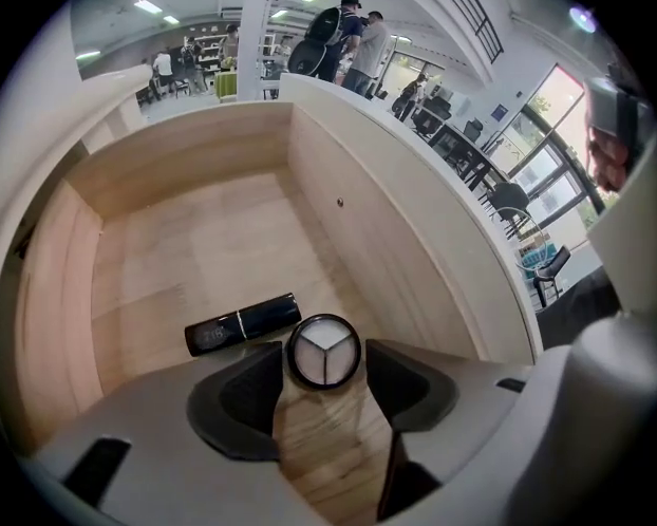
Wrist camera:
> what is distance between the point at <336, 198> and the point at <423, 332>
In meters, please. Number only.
0.109
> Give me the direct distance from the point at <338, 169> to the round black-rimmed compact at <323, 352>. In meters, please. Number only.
0.125
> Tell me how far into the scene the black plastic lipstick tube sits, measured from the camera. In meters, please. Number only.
0.087
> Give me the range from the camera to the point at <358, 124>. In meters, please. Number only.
0.078
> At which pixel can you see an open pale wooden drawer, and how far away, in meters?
<190, 237>, 0.110 meters
